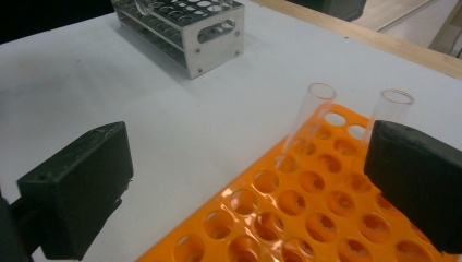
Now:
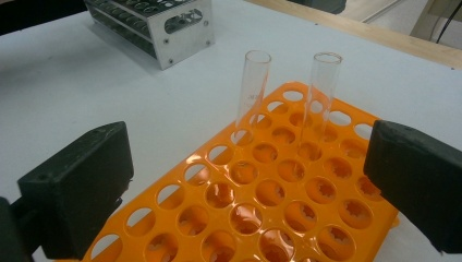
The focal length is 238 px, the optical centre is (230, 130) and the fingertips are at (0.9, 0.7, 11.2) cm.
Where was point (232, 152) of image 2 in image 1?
[277, 179]
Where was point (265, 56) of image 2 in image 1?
[329, 90]
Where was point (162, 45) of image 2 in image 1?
[194, 54]
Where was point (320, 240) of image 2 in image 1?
out of view
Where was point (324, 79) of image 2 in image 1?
[391, 116]
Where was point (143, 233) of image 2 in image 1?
out of view
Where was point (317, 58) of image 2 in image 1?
[386, 96]
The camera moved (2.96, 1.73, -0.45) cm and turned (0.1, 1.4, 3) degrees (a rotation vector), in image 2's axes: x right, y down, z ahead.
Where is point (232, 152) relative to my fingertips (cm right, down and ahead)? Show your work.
Match in image 1: (277, 179)
Lens distortion: small
Corrected for the turn = (277, 179) rotated by (-0.1, -1.4, -3) degrees = (273, 177)
Disparity in x = 273 - 232 = 41 px
Pixels from centre = 273 - 230 = 43 px
Depth = (focal length × move right - pixels from centre × move ahead) / disparity = (238 × 2.96 - 43 × (-0.45)) / 41 = (704.48 - (-19.35)) / 41 = 723.83 / 41 = 17.7 cm
Right of the camera = (x - centre x) × depth / focal length = (232 - 230) × 17.7 / 238 = 0.1 cm
Down from the camera = (y - centre y) × depth / focal length = (152 - 130) × 17.7 / 238 = 1.6 cm
Offset = (right, down, depth) - fingertips = (0.1, 1.6, 17.7) - (0.9, 0.7, 11.2) = (-0.8, 0.9, 6.5) cm
Would closing now pinch that exact spot? no
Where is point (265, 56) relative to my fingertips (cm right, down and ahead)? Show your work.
Match in image 1: (329, 90)
Lens distortion: small
Corrected for the turn = (329, 90) rotated by (-0.1, -1.4, -3) degrees = (320, 86)
Disparity in x = 320 - 265 = 55 px
Pixels from centre = 320 - 230 = 90 px
Depth = (focal length × move right - pixels from centre × move ahead) / disparity = (238 × 2.96 - 90 × (-0.45)) / 55 = (704.48 - (-40.5)) / 55 = 744.98 / 55 = 13.5 cm
Right of the camera = (x - centre x) × depth / focal length = (265 - 230) × 13.5 / 238 = 2.0 cm
Down from the camera = (y - centre y) × depth / focal length = (56 - 130) × 13.5 / 238 = -4.2 cm
Offset = (right, down, depth) - fingertips = (2.0, -4.2, 13.5) - (0.9, 0.7, 11.2) = (1.1, -4.9, 2.3) cm
Would closing now pinch that exact spot? no
